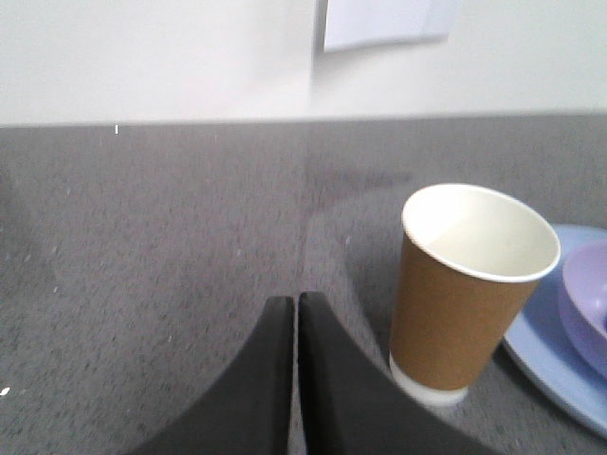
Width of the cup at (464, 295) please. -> Approx. 75 mm.
